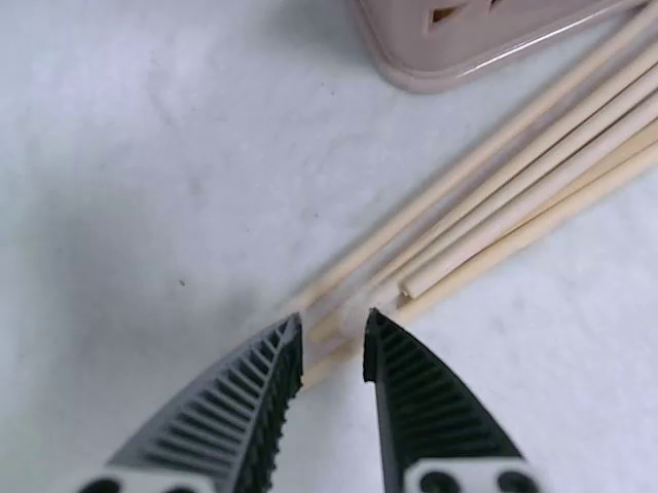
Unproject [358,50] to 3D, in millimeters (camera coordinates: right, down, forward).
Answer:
(10, -70, 166)

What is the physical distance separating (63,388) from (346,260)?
0.107 metres

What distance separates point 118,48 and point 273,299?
11.6 cm

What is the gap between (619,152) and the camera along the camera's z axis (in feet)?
0.478

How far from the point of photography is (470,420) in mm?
85

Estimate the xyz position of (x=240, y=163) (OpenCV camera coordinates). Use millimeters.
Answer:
(-32, -30, 165)

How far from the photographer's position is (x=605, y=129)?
0.489ft

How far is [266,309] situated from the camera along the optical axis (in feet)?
0.506

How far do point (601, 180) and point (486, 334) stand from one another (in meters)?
0.060

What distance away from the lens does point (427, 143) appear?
6.16 inches

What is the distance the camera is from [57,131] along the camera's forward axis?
0.582 feet

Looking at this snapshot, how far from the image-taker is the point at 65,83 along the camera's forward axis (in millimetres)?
181

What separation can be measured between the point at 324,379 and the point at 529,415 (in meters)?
0.062

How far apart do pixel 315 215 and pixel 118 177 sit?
0.075m

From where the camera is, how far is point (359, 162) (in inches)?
6.25

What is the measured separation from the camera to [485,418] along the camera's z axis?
8.4cm

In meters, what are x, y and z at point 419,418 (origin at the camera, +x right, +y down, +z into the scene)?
(0.017, 0.032, 0.087)

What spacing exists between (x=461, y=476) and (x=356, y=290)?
83 millimetres
